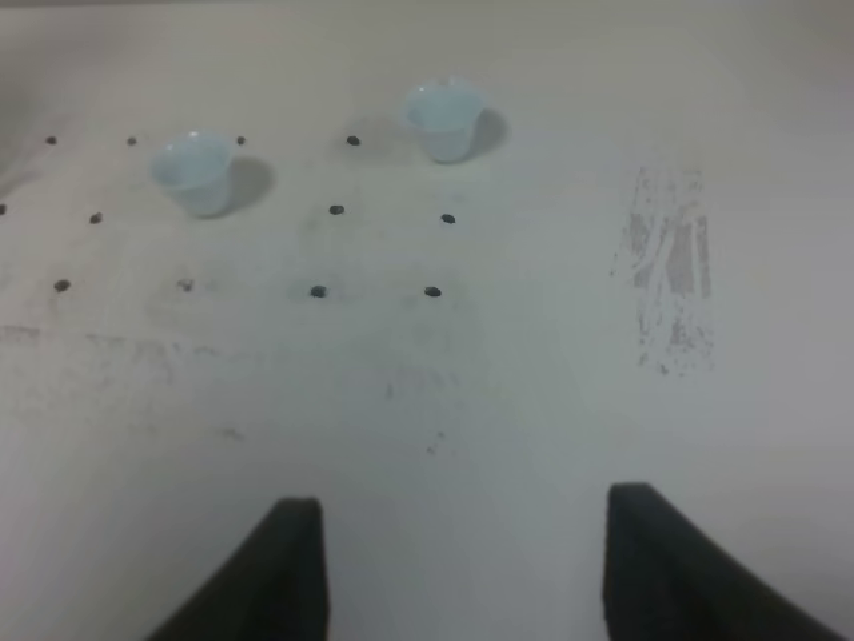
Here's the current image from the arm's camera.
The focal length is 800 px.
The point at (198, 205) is 22 mm above the table.
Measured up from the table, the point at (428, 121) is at 27 mm.
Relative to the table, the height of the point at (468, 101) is 37 mm.
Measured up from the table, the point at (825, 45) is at 0 mm.
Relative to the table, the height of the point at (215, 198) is 22 mm.
